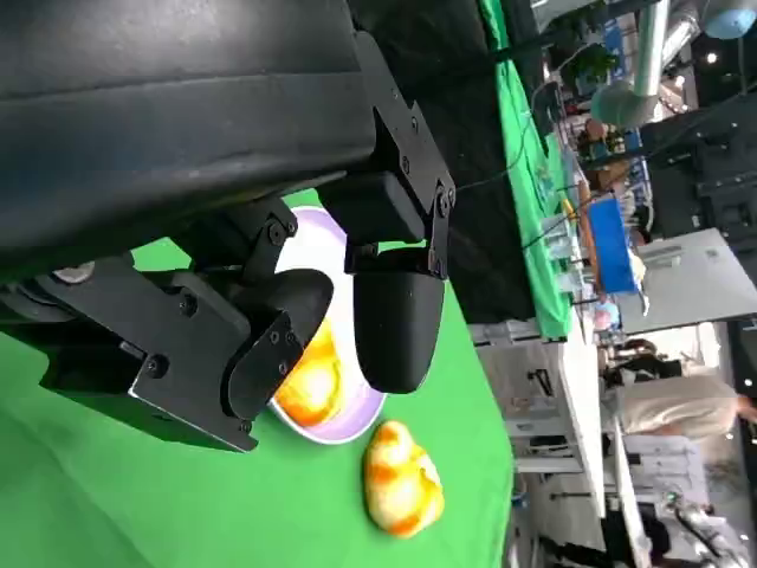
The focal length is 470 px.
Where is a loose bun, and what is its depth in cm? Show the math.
Position in the image: (402, 479)
Edges: (370, 441), (425, 527)
Size in pixels = sqrt((425 - 370)^2 + (527 - 441)^2) = 102 px
Physical size ≈ 9.1 cm
Depth = focal length * physical size / size in pixels = 470 * 9.1 / 102 = 41.9 cm
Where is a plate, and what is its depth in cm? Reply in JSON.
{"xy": [355, 414], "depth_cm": 40.6}
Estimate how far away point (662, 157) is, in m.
2.222
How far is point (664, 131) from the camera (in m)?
2.279
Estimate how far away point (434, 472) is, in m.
0.473
